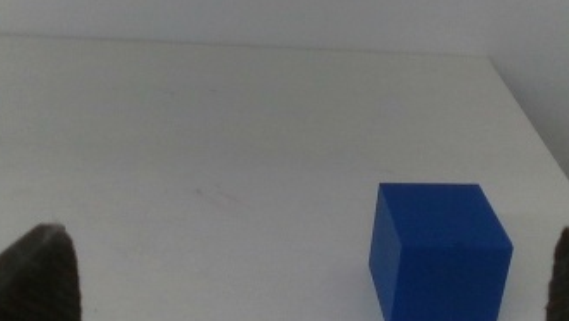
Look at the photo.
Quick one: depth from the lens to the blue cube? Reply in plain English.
Along the camera's viewing axis, the blue cube is 333 mm out.
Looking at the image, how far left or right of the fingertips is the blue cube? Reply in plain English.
The side offset from the fingertips to the blue cube works out to 63 mm right.
